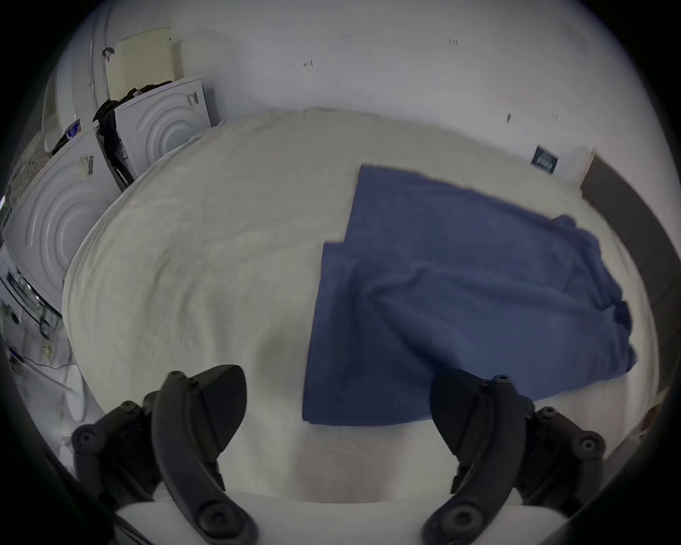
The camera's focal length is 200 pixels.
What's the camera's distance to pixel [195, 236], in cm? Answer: About 22.2 centimeters
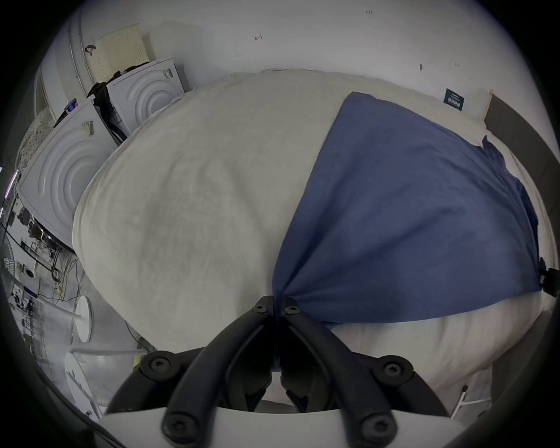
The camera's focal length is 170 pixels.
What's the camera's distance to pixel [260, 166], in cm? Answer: About 18.2 centimeters
